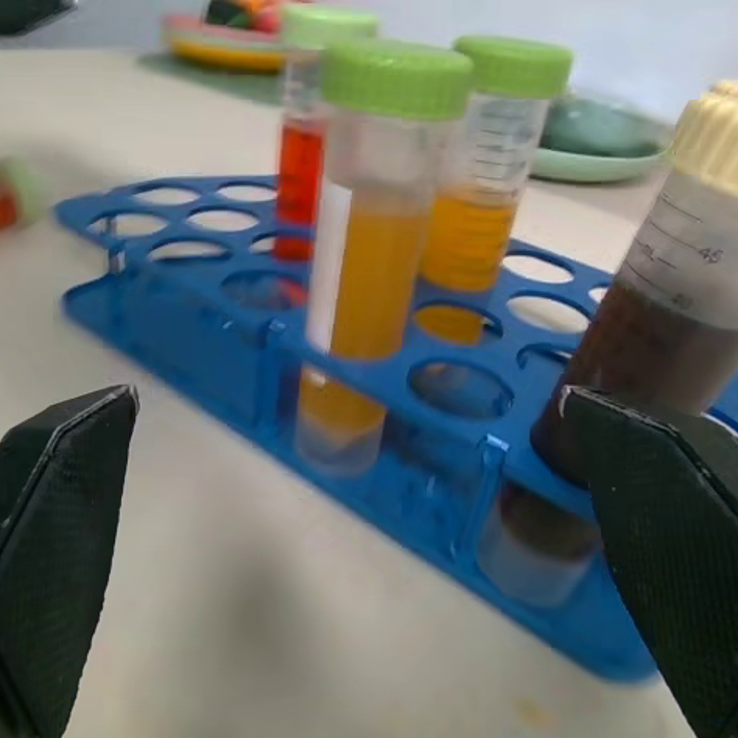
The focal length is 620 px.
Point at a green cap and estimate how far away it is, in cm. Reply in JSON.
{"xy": [390, 78], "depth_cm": 12.6}
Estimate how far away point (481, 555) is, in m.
0.16
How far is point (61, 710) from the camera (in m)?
0.07
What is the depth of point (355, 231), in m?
0.15
